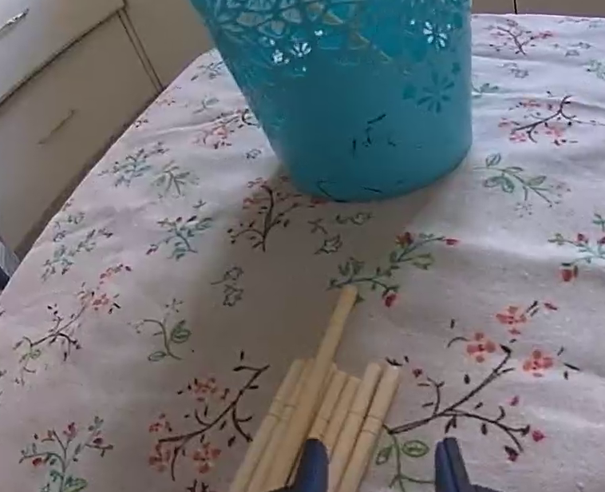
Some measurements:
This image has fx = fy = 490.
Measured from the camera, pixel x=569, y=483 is 0.108 meters away.
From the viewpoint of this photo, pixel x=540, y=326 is 0.149 meters away.
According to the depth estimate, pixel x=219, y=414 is 0.167 meters from the camera.
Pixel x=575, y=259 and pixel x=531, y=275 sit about 0.019 meters from each other.
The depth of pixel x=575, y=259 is 0.161 meters.
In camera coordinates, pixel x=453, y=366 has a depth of 0.151 meters.
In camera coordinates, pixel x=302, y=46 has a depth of 0.172 meters.
